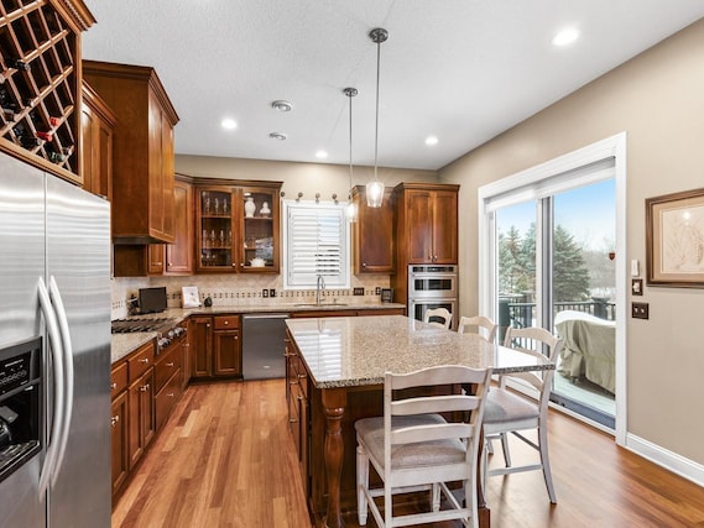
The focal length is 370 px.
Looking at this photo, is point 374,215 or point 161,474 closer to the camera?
point 161,474

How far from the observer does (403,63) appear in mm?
2742

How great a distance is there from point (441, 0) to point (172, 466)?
11.2 ft

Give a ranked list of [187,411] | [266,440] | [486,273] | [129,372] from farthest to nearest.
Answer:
[486,273] > [187,411] > [266,440] > [129,372]

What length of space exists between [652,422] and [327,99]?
355 centimetres

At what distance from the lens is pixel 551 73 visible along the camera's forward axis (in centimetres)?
292

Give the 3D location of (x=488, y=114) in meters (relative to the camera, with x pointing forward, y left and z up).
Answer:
(3.67, -1.34, 1.48)

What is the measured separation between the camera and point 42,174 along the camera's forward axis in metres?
1.05

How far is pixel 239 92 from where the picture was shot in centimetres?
317

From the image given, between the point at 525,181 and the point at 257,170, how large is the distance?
3396mm

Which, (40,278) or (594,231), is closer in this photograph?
(40,278)

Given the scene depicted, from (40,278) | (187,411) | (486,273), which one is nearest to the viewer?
(40,278)

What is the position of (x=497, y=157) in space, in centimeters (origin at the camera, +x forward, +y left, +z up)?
(429, -168, 123)

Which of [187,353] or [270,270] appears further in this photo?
[270,270]

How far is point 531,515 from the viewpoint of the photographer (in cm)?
203

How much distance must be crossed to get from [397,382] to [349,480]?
96 centimetres

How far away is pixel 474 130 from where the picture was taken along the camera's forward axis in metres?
4.09

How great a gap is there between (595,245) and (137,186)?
150 inches

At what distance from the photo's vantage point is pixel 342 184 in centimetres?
542

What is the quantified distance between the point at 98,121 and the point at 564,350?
4405 millimetres

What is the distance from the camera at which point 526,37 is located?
246 centimetres

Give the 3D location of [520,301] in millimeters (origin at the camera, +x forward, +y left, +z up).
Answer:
(4257, -1925, -425)

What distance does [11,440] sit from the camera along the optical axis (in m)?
0.96
